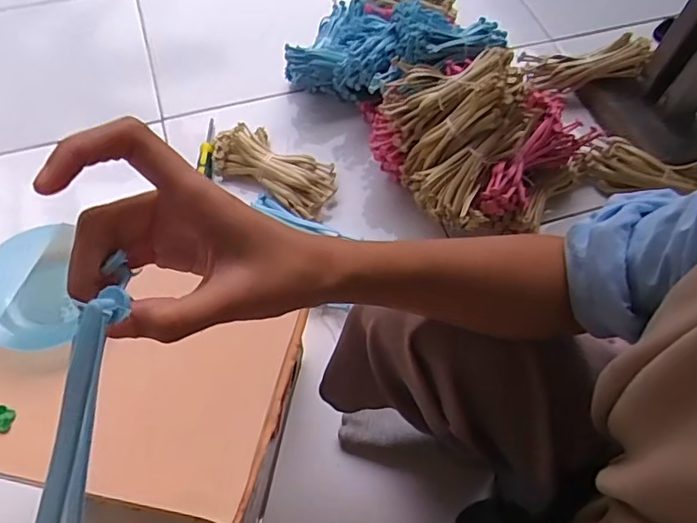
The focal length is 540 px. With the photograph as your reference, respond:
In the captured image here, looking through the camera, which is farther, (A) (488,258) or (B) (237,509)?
(B) (237,509)

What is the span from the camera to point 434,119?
0.781m

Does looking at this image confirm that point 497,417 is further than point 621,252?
Yes

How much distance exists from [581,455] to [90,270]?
0.385 m

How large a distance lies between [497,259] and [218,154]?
64.1 centimetres

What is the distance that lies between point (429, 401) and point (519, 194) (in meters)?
0.478

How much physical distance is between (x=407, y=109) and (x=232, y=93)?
90.8 centimetres

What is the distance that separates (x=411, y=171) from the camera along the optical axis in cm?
80.2

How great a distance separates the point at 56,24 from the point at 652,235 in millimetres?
1881

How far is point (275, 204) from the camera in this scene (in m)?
0.856

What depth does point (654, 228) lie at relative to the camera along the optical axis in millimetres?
293

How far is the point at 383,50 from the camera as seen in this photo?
2.797 feet

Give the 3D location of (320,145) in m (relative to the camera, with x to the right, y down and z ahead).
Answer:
(-0.054, -0.227, 1.048)

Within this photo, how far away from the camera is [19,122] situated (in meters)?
1.955

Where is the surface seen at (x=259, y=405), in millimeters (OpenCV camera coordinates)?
(-80, 129, 482)

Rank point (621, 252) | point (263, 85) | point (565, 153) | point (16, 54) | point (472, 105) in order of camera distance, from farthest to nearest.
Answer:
point (16, 54) → point (263, 85) → point (565, 153) → point (472, 105) → point (621, 252)

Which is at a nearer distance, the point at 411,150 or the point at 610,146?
the point at 411,150

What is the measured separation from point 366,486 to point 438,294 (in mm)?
449

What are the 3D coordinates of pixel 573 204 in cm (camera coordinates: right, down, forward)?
(36.1, -9.1, 86.2)

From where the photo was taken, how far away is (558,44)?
102.9 centimetres

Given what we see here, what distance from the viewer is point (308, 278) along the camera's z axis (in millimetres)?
250

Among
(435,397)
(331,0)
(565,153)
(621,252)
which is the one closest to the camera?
(621,252)

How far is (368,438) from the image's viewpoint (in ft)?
2.236
